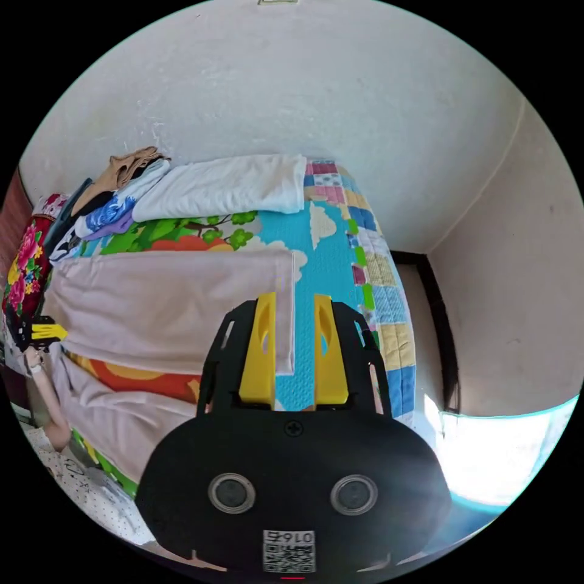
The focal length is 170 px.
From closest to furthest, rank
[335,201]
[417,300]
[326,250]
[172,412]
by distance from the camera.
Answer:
[172,412] → [326,250] → [335,201] → [417,300]

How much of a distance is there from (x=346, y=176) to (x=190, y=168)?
566mm

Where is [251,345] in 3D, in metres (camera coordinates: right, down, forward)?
(-0.021, 0.022, 0.079)

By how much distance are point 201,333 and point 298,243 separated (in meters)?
0.252

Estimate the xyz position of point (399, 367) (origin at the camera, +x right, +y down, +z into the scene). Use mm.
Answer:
(191, 125, 265)

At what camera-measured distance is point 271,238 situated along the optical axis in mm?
353

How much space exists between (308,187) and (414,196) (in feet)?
2.290

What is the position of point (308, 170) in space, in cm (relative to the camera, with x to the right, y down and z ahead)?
(4.6, -45.3, 50.8)

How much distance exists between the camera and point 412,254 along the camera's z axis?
46.87 inches

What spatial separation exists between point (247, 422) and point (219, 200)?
420 mm

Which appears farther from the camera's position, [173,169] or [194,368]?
[173,169]

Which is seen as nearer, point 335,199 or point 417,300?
point 335,199

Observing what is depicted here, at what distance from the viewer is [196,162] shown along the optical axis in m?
0.536

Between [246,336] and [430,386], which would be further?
[430,386]

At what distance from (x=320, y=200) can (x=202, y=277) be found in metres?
0.354

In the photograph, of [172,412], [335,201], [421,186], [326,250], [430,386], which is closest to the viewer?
[172,412]

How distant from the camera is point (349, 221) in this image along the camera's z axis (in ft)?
1.224

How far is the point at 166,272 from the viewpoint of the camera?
0.301 meters

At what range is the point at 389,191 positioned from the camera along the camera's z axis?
703 mm

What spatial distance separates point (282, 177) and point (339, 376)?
1.287 feet

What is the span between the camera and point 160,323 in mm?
256

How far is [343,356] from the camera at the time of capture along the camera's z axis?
74mm

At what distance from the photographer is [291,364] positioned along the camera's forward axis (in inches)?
9.55
